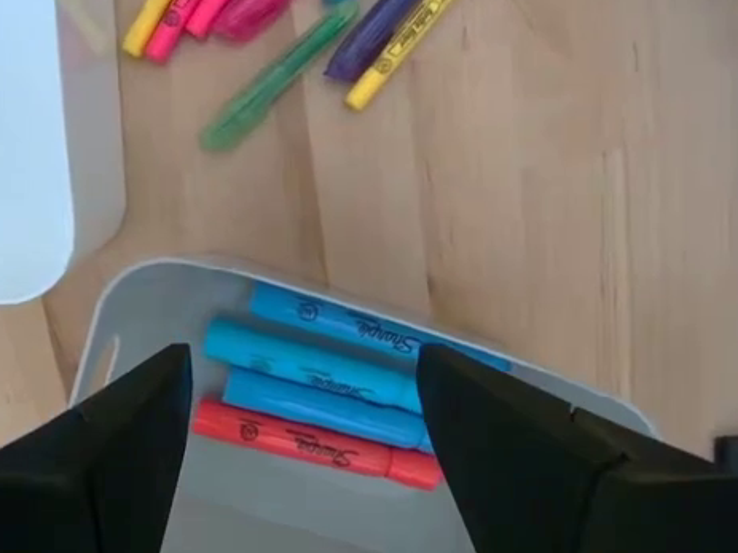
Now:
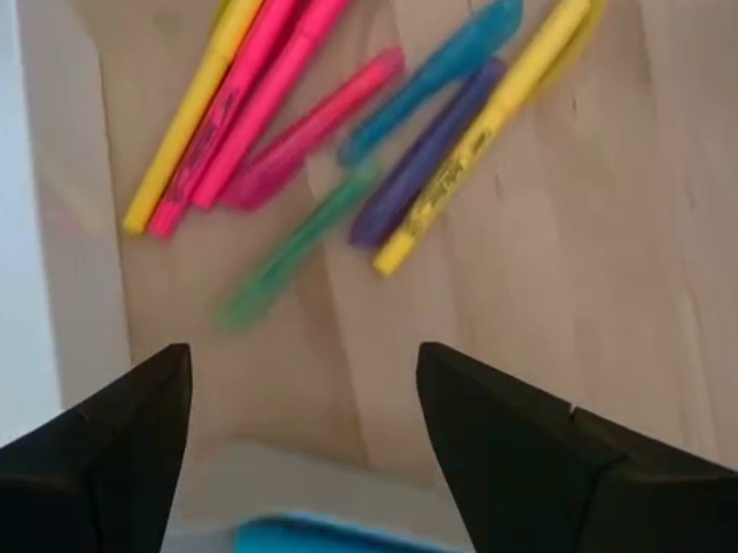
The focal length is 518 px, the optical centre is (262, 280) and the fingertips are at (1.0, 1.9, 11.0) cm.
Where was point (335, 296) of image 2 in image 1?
[310, 126]
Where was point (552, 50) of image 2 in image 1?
out of view
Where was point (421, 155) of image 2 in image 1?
out of view
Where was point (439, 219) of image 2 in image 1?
[407, 57]
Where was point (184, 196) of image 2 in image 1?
[179, 24]
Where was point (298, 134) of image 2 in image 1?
out of view
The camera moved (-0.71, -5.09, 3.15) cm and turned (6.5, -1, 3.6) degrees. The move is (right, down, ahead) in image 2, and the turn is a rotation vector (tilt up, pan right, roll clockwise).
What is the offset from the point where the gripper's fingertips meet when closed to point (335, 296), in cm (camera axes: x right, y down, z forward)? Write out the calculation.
In image 1: (310, 126)
Lens distortion: small
With the camera's turn undone = (310, 126) rotated by (-6.5, 1, -3.6) degrees = (310, 185)
Shift in y = 185 - 296 = -111 px
Pixels from centre = 185 - 280 = -95 px
Depth = (focal length * move down - pixels from centre * move ahead) / shift = (518 * (-5.09) - (-95) * 3.15) / (-111) = (-2636.62 - (-299.25)) / (-111) = -2337.37 / (-111) = 21.1 cm
Right of the camera = (x - centre x) * depth / focal length = (335 - 262) * 21.1 / 518 = 3.0 cm
Down from the camera = (y - centre y) * depth / focal length = (296 - 280) * 21.1 / 518 = 0.7 cm
From the fingertips = (right, down, depth) - fingertips = (3.0, 0.7, 21.1) - (1.0, 1.9, 11.0) = (2.0, -1.2, 10.1) cm
Between the fingers? no
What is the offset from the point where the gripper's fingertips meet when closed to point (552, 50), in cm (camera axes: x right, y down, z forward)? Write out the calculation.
In image 1: out of view, so can't triangulate
Estimated depth: about 18.9 cm
Right of the camera: about 10.7 cm
Down from the camera: about -8.5 cm
From the fingertips = (right, down, depth) - fingertips = (10.7, -8.5, 18.9) - (1.0, 1.9, 11.0) = (9.7, -10.4, 7.9) cm
Between the fingers? no
